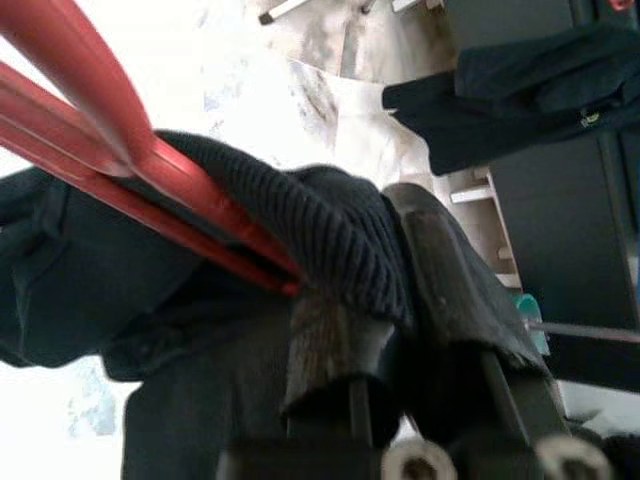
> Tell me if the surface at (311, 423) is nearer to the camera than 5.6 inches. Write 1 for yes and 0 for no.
1
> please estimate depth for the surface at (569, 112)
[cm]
About 86 centimeters.
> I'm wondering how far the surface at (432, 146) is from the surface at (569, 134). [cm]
About 33 centimeters.
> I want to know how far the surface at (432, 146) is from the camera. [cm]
About 110 centimeters.
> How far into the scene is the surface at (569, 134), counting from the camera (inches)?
About 35 inches.
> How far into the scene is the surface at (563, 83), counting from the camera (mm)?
About 805 millimeters.
